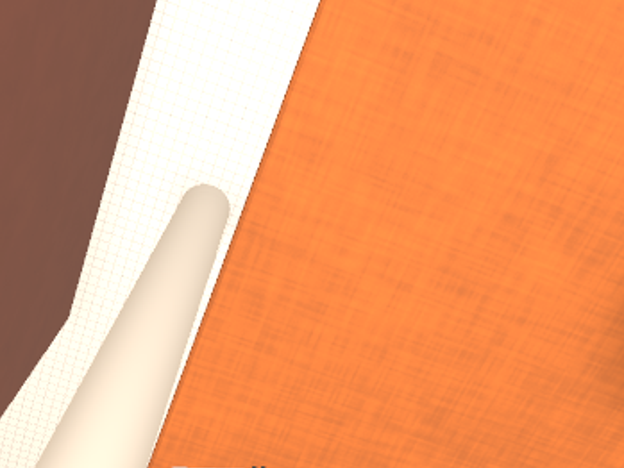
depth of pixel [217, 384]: 367mm
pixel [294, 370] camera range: 363mm
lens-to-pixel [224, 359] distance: 361mm
